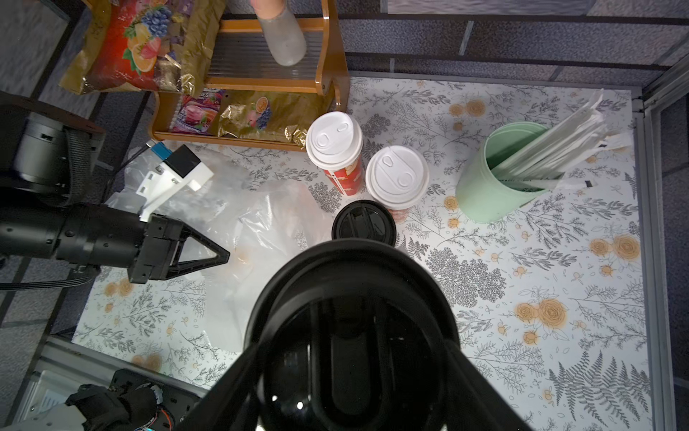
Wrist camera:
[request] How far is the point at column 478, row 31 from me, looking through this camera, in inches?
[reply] 19.0 inches
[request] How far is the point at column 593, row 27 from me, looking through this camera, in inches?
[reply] 17.2 inches
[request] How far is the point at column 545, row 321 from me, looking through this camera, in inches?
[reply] 16.5 inches
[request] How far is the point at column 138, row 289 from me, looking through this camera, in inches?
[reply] 21.4 inches
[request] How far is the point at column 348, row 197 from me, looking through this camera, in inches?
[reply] 20.7 inches
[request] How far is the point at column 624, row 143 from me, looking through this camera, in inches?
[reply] 11.0 inches
